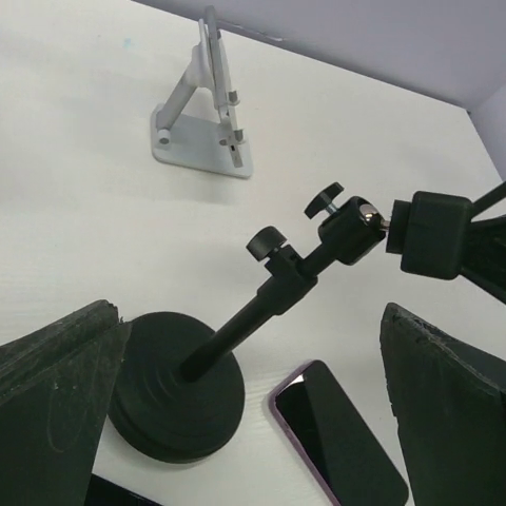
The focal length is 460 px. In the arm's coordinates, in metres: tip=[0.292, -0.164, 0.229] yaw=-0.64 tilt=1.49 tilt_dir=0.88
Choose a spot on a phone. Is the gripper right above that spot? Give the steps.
Phone: pixel (314, 411)
Spot straight below the gripper: (103, 436)
Offset right in the picture ~ 0.169 m
Offset up in the picture ~ 0.039 m
Picture right, in the arm's axes = (cos(yaw), sin(yaw)) = (cos(-0.64), sin(-0.64)) = (0.802, -0.597)
Picture up, in the arm's axes = (-sin(yaw), cos(yaw)) = (0.597, 0.802)
Move = offset right * picture right + offset up * picture up = 0.169 * (0.802, -0.597) + 0.039 * (0.597, 0.802) = (0.159, -0.070) m
Goal = tip + move = (0.292, -0.164) + (0.159, -0.070) = (0.451, -0.234) m
Length of the move = sqrt(0.159**2 + (-0.070)**2) = 0.174 m
Lined up (within 0.02 m)? 0.174 >= 0.02, so no
